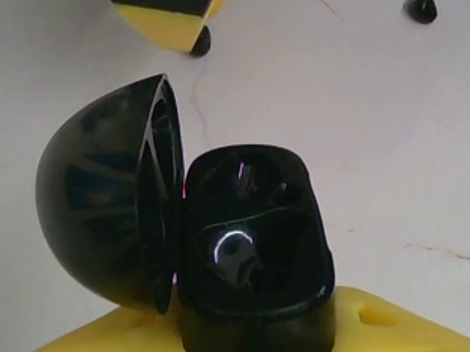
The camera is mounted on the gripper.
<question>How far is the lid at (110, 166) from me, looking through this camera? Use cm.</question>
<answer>7.9 centimetres from the camera.</answer>
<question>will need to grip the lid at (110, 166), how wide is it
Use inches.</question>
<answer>Close to 0.8 inches.</answer>
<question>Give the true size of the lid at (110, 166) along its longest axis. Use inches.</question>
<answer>close to 1.2 inches</answer>
